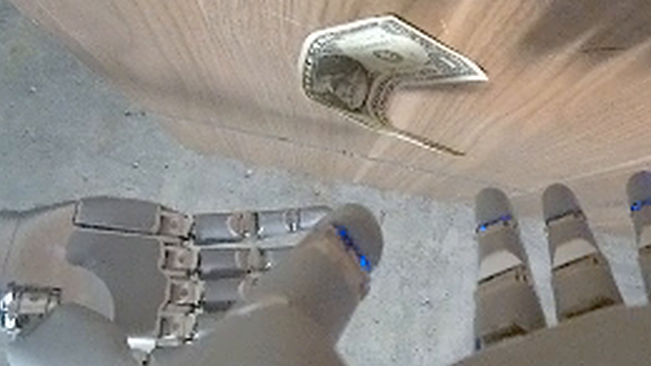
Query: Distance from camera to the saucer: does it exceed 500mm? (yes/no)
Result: I can't spot any saucer.
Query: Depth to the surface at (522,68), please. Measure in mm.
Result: about 254mm
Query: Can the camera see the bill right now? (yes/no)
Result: yes
